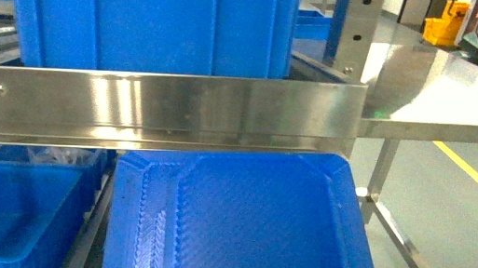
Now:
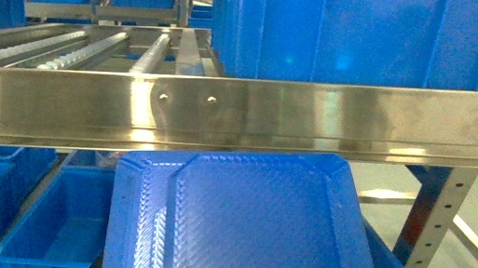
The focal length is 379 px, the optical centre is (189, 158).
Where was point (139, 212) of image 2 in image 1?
moved
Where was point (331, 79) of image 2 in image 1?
[117, 67]
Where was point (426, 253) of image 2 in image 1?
hidden
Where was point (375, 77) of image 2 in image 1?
[165, 66]
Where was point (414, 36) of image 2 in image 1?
[194, 24]
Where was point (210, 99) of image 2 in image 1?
out of view
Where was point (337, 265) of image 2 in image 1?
on the gripper
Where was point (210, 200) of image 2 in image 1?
moved
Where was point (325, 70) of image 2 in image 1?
[112, 58]
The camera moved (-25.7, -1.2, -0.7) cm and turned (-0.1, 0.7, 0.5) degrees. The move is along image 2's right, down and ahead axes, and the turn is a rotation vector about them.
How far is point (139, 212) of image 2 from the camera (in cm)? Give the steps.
Same point in image 1: it moved, so can't triangulate
Depth by eye ≈ 6.6 cm
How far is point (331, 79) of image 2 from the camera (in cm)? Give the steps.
Same point in image 1: (117, 67)
Lens distortion: small
Corrected for the turn = (117, 67) rotated by (0.1, -0.7, -0.5) degrees = (111, 67)
Shift in x = 111 − 331 = -220 px
Pixels from centre = 111 − 189 = -78 px
Depth = (focal length × move right − pixels from centre × move ahead) / shift = (379 × (-25.7) − (-78) × (-0.7)) / (-220) = (-9740.3 − 54.6) / (-220) = -9794.9 / (-220) = 44.5 cm
